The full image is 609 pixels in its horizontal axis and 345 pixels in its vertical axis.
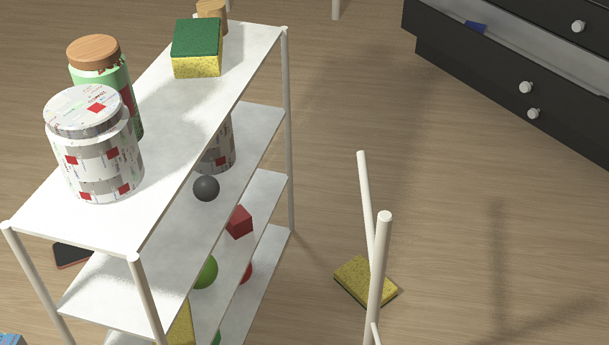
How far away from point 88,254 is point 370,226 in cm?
68.2

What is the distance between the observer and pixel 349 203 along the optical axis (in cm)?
130.3

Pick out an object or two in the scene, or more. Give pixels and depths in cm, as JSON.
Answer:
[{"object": "block", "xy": [240, 223], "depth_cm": 98.9}, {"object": "ball", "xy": [206, 188], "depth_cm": 82.7}]

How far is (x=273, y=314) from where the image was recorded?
3.580 feet

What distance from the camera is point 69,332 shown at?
0.755 meters

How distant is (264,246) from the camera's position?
1.204 metres

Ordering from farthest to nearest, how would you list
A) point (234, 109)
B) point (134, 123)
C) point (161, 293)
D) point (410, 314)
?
point (410, 314)
point (234, 109)
point (161, 293)
point (134, 123)

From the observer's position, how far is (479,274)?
115.4 centimetres

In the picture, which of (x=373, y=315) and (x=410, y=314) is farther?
(x=410, y=314)

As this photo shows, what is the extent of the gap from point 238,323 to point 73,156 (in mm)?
585

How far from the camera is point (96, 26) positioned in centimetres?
190.4

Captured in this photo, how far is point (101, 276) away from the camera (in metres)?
0.757

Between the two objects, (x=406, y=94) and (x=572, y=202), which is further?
(x=406, y=94)

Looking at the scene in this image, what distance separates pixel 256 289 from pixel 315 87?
708mm

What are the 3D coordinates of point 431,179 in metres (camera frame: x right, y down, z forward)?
(0.300, 0.016, 1.357)

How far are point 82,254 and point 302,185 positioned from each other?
0.504 meters

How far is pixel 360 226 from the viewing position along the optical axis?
4.108 feet

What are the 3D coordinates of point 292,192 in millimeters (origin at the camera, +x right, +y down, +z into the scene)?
(-24, 41, 1159)
